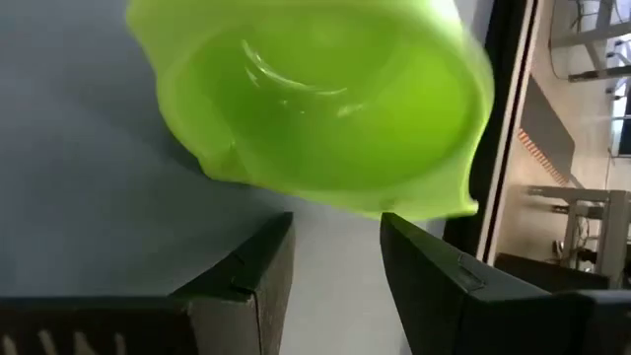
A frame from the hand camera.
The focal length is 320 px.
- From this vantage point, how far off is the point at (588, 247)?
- About 227.0 cm from the camera.
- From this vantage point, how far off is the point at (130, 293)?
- About 7.8 cm from the camera.
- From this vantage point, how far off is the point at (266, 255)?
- About 7.3 cm from the camera.
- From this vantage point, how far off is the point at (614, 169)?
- About 369.0 cm from the camera.
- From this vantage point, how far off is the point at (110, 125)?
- About 7.4 cm from the camera.
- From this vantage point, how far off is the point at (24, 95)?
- About 6.5 cm from the camera.
